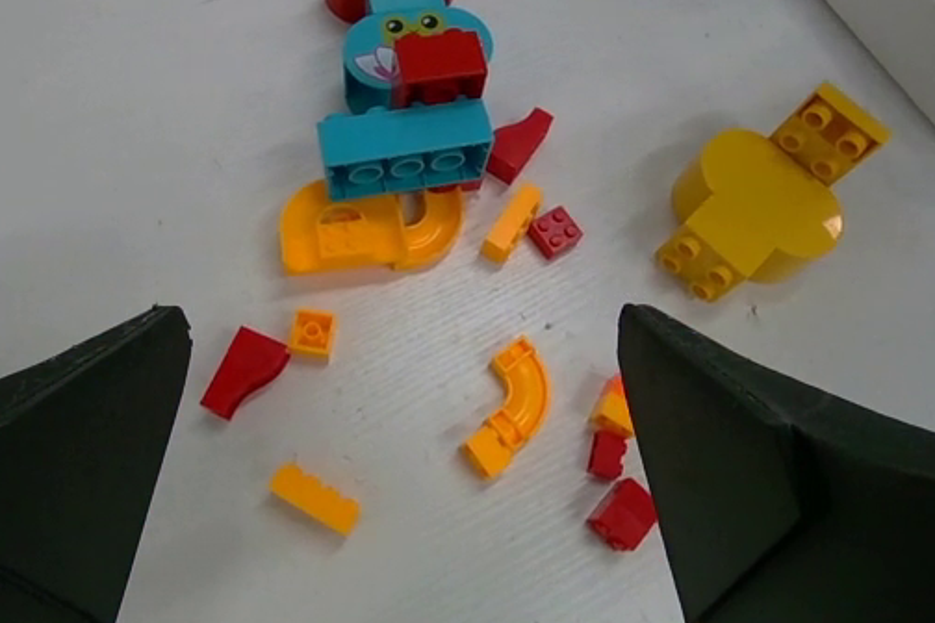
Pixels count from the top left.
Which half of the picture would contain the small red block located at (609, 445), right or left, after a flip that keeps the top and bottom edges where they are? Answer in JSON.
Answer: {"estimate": "left"}
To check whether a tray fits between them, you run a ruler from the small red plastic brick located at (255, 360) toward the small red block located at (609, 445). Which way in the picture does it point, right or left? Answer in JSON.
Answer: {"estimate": "right"}
